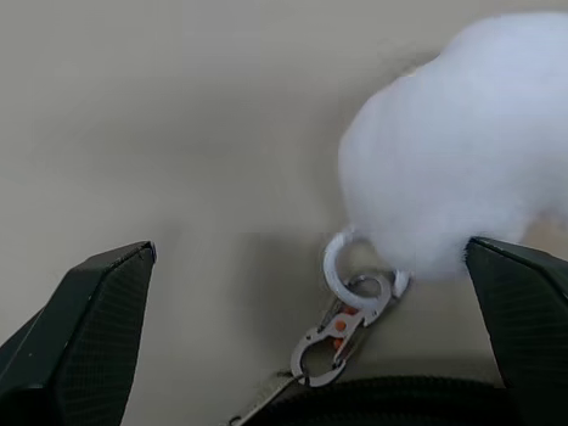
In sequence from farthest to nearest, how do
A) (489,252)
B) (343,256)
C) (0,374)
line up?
(343,256) > (489,252) > (0,374)

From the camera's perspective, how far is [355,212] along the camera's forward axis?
0.364 ft

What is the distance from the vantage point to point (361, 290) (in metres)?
0.120

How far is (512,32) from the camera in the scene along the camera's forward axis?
98 millimetres

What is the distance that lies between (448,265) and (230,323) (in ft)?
0.182

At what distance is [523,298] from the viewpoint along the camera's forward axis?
81 millimetres

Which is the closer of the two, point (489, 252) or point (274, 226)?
point (489, 252)

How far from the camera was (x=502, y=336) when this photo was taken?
8.8cm

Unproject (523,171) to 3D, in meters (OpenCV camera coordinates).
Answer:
(0.045, -0.008, 0.093)

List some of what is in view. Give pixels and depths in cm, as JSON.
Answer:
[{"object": "small clip", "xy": [332, 341], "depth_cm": 12.0}, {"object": "white ball", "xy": [491, 145], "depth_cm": 9.1}]

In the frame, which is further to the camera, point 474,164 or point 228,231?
point 228,231

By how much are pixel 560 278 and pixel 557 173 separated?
1.07 inches

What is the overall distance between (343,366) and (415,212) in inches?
1.66

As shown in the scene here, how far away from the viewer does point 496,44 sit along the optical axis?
0.318 ft

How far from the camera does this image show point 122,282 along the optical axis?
8.2 centimetres

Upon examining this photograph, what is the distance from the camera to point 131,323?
3.48 inches

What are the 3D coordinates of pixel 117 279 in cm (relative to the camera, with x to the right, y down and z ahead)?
(-2.8, 1.1, 8.0)
